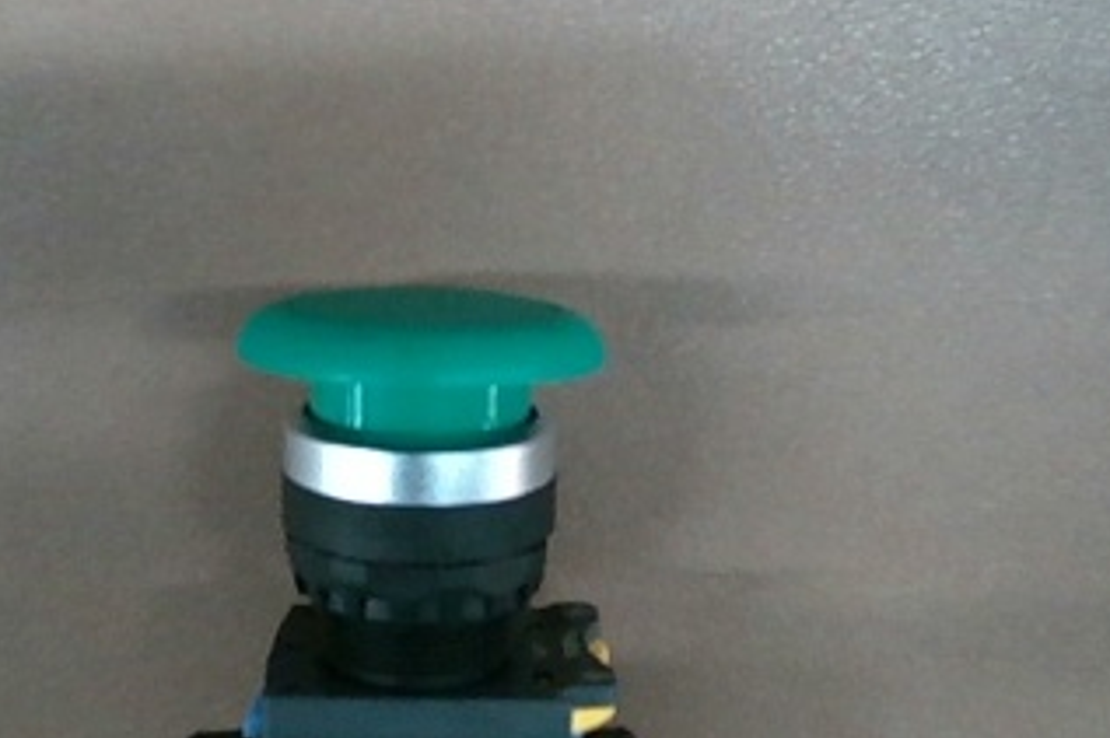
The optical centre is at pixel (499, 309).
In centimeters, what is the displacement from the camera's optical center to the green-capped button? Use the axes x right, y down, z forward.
[-0.8, 0.5, 12.7]
